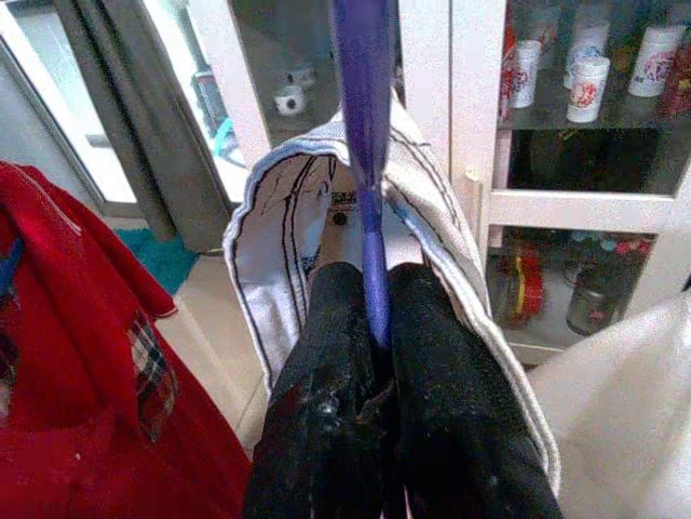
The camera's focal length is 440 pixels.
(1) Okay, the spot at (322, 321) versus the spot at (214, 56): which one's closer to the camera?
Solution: The spot at (322, 321).
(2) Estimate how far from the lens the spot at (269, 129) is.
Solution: 79.1 cm.
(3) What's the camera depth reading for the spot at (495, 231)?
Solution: 76.9 cm.
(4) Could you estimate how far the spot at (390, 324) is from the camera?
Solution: 7.5 cm.
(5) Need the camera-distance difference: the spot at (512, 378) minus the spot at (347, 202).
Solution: -6.7 cm.
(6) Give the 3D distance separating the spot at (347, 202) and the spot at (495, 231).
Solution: 68.6 cm.
